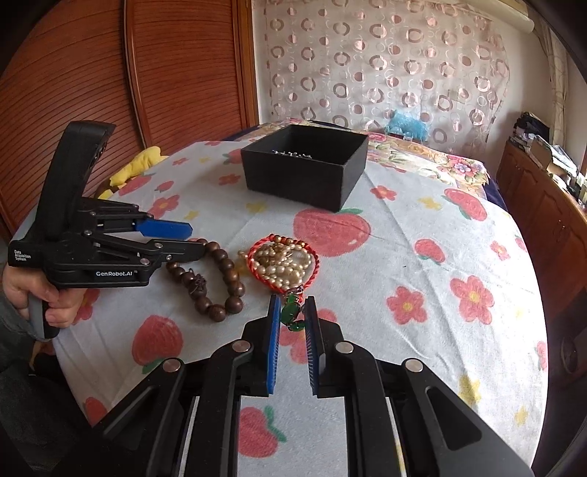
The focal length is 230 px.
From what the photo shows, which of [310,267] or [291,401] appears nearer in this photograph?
[291,401]

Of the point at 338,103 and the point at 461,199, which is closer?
the point at 461,199

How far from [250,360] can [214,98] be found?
4.303ft

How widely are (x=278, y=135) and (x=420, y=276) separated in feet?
0.867

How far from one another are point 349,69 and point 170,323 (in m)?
2.175

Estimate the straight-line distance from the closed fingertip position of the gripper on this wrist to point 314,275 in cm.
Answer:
5.2

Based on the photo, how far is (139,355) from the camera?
132 millimetres

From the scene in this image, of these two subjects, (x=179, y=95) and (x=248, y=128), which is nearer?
(x=179, y=95)

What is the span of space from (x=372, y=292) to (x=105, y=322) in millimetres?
243

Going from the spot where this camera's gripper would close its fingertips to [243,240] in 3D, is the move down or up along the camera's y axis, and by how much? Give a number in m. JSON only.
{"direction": "up", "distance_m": 0.044}

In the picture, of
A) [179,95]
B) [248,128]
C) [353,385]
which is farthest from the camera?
[248,128]

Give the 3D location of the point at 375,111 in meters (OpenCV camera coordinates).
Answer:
(0.749, -1.219, 1.669)

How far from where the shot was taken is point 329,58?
1472 millimetres

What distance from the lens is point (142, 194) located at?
1.030 ft

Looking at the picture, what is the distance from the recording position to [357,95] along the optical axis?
64.18 inches

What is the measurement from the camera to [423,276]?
0.579 ft

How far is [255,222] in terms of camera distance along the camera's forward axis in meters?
0.238

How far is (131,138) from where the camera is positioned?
0.695 metres

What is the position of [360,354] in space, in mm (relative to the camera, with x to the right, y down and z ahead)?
(25, 39, 74)

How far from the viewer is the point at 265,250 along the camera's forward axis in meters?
0.188

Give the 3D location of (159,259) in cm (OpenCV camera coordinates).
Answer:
(-10.2, 0.9, 15.2)

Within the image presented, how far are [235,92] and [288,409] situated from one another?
1472mm

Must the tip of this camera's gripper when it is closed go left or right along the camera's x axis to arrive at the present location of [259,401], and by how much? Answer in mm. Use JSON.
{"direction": "left", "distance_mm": 22}

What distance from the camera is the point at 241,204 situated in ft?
0.864

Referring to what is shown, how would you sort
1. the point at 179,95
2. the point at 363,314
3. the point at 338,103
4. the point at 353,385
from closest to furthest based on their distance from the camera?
the point at 353,385
the point at 363,314
the point at 179,95
the point at 338,103

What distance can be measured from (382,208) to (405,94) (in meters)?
1.947

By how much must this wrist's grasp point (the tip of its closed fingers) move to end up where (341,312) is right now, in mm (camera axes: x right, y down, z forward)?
(35, 12, 30)
